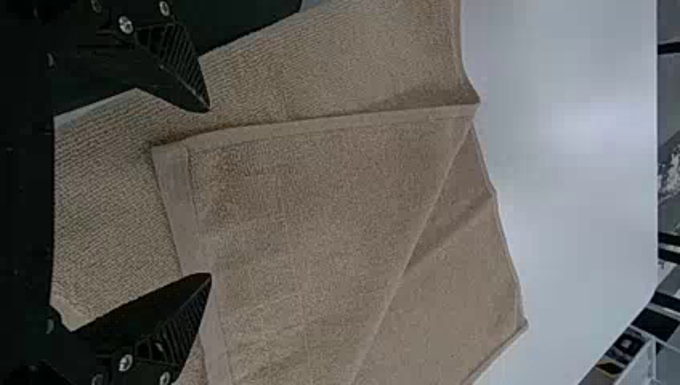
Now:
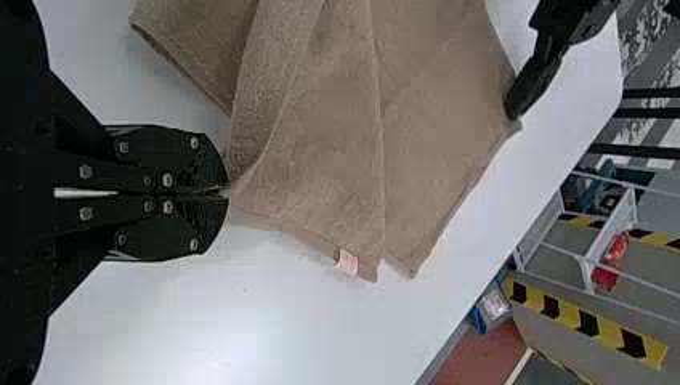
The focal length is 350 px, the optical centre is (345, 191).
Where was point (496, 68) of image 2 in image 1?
[502, 273]
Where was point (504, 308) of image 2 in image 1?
out of view
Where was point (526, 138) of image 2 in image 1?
[530, 346]
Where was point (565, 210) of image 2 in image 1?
hidden
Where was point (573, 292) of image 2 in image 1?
out of view
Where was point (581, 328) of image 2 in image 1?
out of view
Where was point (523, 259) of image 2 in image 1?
out of view
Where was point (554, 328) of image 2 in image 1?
out of view
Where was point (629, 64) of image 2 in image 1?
[660, 197]
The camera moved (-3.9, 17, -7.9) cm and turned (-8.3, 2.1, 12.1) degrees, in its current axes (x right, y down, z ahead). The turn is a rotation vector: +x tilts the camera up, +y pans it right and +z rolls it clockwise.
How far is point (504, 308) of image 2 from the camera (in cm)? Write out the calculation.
Same point in image 1: out of view, so can't triangulate
Depth by eye ≈ 201.7 cm
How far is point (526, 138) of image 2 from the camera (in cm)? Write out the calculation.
Same point in image 1: (530, 346)
Lens distortion: small
Corrected for the turn = (530, 346) rotated by (8.3, -2.1, -12.1) degrees = (528, 249)
Disparity in y = 249 - 138 = 111 px
Pixels from centre = 249 - 191 = 58 px
Depth = (focal length * move down - pixels from centre * move ahead) / disparity = (350 * 17 - 58 * (-7.9)) / 111 = (5950 - (-458.2)) / 111 = 6408.2 / 111 = 57.7 cm
